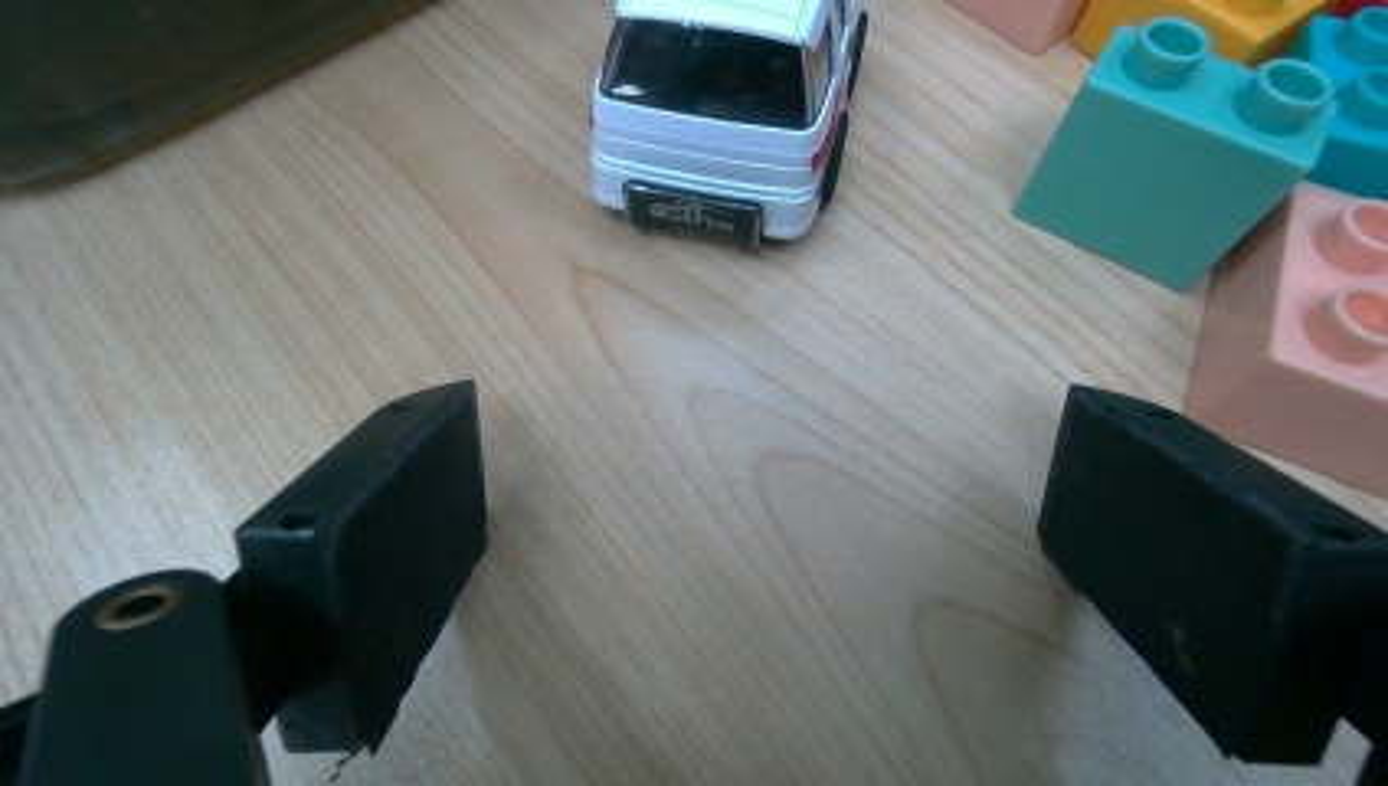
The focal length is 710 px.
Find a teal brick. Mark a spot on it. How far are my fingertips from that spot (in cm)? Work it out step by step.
Where the fingertips would meet: pixel (749, 433), depth ≈ 11.2 cm
Teal brick: pixel (1186, 139), depth ≈ 10.1 cm
Ahead = object depth − fingertip depth = 10.1 − 11.2 = -1.1 cm
Right of the fingertips ≈ 6.2 cm
Down from the fingertips ≈ -4.3 cm
Distance = √(ahead² + right² + down²) = √((-1.1)² + 6.2² + (-4.3)²) = 7.6 cm
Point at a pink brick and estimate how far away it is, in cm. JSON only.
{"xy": [1288, 381], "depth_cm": 9.4}
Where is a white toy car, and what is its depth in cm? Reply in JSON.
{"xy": [731, 73], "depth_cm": 10.2}
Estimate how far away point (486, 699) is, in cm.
9.1
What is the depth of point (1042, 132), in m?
0.139
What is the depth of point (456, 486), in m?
0.081
